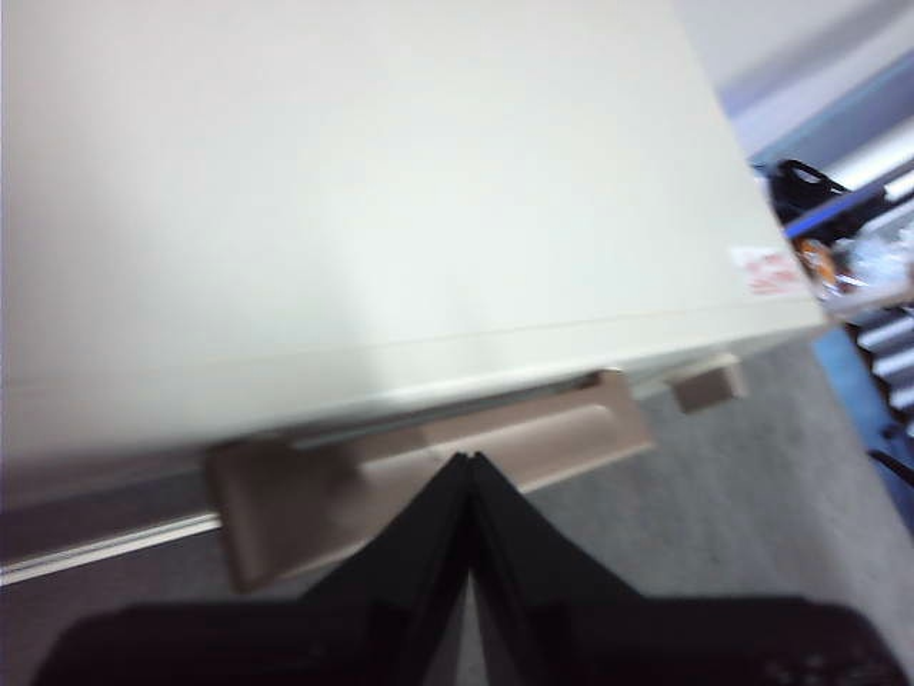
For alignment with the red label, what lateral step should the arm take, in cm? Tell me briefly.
My estimate is 12.5 centimetres right.

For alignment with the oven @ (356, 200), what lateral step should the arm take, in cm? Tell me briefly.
My estimate is 2.8 centimetres left.

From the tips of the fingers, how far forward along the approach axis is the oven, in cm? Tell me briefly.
Estimated 5.2 centimetres.

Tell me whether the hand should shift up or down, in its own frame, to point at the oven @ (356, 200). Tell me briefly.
You'd move up.

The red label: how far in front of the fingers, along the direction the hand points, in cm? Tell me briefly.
Approx. 16.3 centimetres.

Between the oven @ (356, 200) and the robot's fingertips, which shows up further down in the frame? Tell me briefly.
The robot's fingertips are further down in the frame.

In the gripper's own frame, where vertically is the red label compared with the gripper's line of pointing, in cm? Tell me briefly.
That's 0.3 centimetres up, gripper frame.

